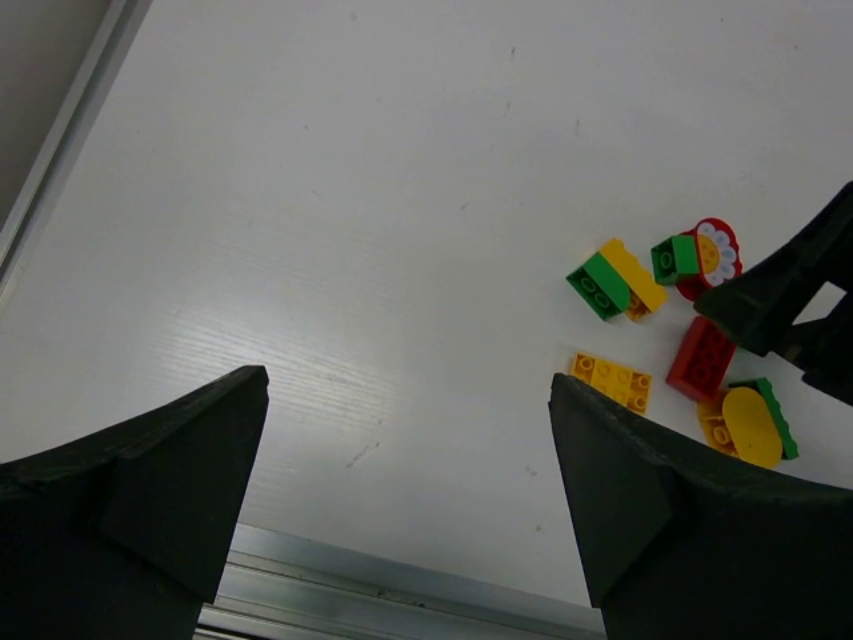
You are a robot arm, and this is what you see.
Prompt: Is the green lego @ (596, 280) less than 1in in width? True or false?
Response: False

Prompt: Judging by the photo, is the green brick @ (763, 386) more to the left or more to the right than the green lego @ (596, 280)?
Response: Right

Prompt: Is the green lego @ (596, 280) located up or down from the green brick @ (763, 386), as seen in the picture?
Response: Up

